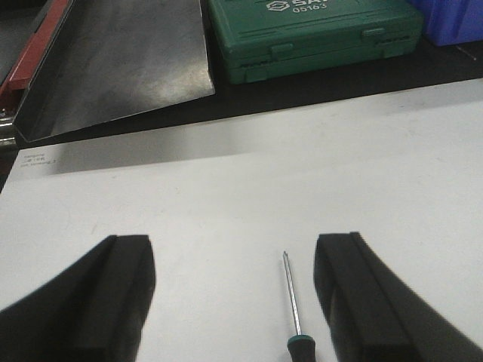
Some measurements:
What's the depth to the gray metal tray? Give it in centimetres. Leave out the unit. 71.4
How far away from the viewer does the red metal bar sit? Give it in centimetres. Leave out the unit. 75.4
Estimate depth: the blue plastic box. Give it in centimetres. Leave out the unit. 64.4
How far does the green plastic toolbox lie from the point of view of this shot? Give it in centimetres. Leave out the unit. 61.3
